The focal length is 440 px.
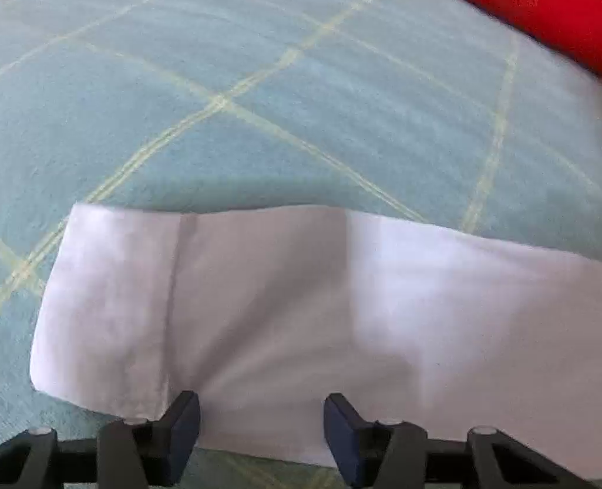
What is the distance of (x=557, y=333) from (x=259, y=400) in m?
0.163

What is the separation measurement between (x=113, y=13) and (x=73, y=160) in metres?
0.201

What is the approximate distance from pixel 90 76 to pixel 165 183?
0.428 feet

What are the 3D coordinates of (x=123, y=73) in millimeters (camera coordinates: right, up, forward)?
(-122, 126, 281)

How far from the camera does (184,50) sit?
1.008ft

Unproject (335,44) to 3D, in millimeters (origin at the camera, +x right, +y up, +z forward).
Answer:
(31, 168, 343)

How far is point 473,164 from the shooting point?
0.919 ft

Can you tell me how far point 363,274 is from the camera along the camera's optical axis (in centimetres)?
20.8

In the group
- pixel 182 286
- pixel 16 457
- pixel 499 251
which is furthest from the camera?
pixel 499 251

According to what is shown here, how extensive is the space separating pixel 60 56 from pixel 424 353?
0.330 m

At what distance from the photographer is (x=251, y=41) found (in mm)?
325

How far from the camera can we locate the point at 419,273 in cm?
21.4

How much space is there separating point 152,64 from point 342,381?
252mm

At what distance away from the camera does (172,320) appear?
179 millimetres

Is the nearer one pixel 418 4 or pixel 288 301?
pixel 288 301

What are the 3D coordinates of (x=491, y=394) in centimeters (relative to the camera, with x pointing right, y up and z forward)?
(9.0, -6.6, 18.4)

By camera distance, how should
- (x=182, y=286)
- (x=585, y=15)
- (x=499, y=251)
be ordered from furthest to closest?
(x=585, y=15) > (x=499, y=251) > (x=182, y=286)

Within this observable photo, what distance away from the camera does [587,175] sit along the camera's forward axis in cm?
31.0

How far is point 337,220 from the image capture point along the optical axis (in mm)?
224

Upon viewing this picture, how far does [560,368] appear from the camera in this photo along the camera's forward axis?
19.7cm

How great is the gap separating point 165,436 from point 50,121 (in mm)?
231

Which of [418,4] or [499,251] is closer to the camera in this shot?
[499,251]

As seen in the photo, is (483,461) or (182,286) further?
(182,286)
